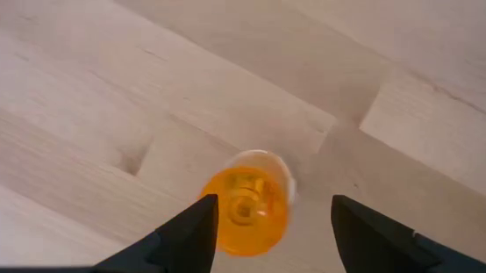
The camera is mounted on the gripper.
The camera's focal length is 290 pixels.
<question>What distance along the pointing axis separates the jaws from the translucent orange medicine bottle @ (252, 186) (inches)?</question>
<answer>About 0.7 inches.</answer>
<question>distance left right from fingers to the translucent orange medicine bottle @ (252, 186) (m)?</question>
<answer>0.011 meters left, roughly.</answer>
